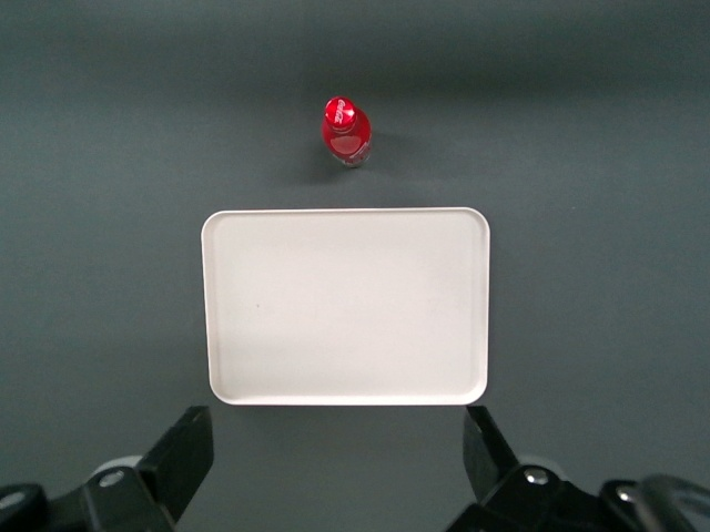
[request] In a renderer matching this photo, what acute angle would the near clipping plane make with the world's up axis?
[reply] Around 83°.
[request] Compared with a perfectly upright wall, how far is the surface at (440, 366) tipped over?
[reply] Around 89°.
